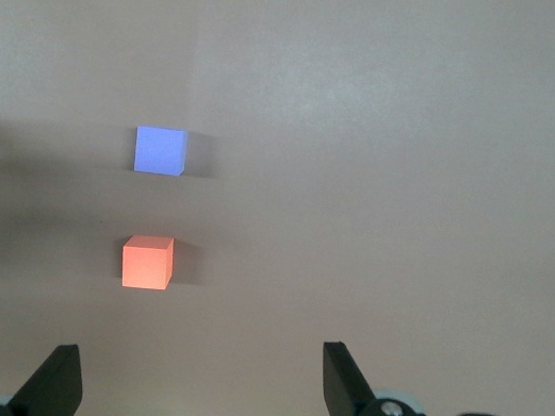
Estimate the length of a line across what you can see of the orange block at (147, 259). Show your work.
True size ~ 7.4 cm
Edges: (145, 287), (149, 236)
Size in pixels = sqrt((149 - 145)**2 + (287 - 236)**2) = 51 px
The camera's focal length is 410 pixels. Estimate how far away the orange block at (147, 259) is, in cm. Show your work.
Distance = focal length * true size / size in pixels = 410 * 7.4 / 51 = 59.5 cm
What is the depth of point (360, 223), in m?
0.610
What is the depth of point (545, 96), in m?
0.564
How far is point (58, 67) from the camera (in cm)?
57.8
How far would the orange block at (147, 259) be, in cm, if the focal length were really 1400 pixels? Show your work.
Distance = focal length * true size / size in pixels = 1400 * 7.4 / 51 = 203.1 cm
